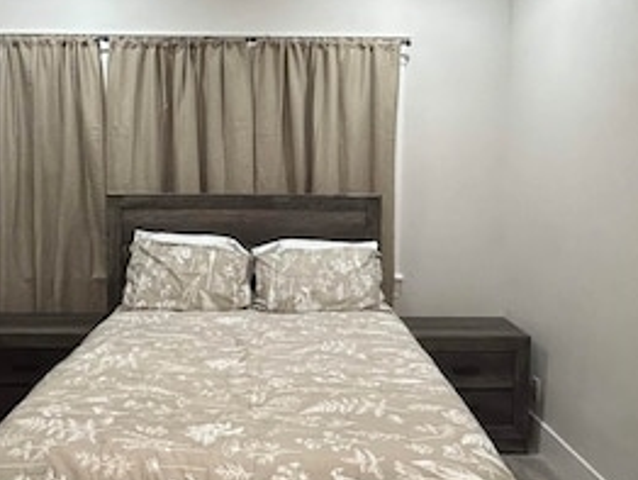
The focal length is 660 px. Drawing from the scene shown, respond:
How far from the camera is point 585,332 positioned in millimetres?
3008

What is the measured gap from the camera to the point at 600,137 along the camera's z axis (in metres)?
2.86

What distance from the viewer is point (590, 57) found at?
2924 millimetres

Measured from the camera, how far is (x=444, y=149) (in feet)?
12.8

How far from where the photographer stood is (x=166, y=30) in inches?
143

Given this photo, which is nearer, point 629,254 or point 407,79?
point 629,254

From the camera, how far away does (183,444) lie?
5.44 feet

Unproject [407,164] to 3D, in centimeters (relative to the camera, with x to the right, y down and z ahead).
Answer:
(50, -46, 388)

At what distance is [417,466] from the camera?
164 centimetres

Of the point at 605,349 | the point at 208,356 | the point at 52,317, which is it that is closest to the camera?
the point at 208,356

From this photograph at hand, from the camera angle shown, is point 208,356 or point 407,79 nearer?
point 208,356

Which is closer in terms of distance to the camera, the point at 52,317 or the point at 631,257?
the point at 631,257

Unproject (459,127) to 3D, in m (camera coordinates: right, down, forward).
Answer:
(0.79, -0.67, 3.89)

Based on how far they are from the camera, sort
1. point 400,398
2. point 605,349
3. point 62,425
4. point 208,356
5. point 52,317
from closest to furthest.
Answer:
point 62,425
point 400,398
point 208,356
point 605,349
point 52,317

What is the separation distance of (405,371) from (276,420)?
2.03ft

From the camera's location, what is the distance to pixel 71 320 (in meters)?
3.35

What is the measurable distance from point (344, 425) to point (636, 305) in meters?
1.39

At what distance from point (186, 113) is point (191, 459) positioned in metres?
2.44

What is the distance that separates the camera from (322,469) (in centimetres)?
160

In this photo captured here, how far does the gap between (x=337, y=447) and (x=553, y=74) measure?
237 centimetres

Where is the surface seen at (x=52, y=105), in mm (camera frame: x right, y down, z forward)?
(-1519, -767, 3567)

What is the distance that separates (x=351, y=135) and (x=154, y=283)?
1398mm

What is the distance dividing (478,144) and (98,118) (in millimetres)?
2199
